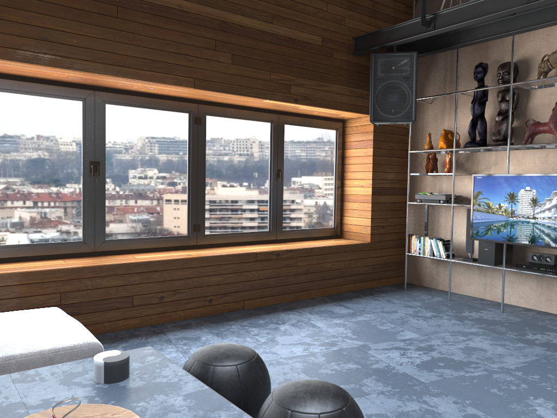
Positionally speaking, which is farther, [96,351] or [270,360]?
[270,360]

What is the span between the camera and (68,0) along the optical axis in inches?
135

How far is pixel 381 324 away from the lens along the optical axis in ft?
13.4

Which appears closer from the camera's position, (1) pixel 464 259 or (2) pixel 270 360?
(2) pixel 270 360

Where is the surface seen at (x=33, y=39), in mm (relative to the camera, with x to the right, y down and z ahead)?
(-1677, -1155, 3309)

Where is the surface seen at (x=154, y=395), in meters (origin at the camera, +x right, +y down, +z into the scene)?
(-0.43, 0.65, 1.66)

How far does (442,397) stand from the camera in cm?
268

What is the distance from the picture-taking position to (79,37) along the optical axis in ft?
11.4

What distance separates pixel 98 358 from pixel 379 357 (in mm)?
2083

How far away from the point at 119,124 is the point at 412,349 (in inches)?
118

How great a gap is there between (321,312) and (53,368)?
286cm

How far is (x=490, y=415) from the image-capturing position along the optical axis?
2475mm

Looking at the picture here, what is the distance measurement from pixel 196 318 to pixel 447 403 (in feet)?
7.41

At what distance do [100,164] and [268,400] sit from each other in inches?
118

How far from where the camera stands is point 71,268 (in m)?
3.53

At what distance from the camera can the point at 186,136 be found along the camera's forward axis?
455 cm

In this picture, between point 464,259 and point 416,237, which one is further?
point 416,237

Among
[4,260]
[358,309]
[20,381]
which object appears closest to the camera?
[20,381]

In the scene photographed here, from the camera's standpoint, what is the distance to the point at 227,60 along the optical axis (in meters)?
4.23

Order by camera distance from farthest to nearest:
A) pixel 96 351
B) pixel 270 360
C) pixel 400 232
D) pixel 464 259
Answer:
pixel 400 232 > pixel 464 259 > pixel 270 360 > pixel 96 351

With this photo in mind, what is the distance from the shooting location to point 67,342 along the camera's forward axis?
2161 mm

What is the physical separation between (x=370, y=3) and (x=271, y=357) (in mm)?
3977

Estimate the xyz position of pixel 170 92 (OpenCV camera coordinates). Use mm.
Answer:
(-945, -1013, 4224)
